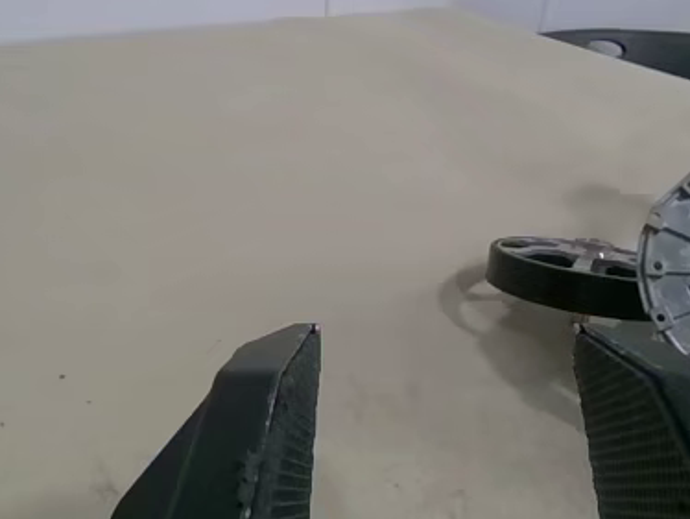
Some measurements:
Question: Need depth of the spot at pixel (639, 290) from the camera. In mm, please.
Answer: 224 mm

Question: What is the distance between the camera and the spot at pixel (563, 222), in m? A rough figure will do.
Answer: 0.37 m

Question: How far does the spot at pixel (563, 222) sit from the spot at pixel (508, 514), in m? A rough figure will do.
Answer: 0.20 m

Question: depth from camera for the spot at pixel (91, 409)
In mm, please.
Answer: 224 mm

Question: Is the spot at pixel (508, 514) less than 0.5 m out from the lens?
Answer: Yes

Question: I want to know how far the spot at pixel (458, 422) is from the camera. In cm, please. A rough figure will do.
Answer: 23 cm

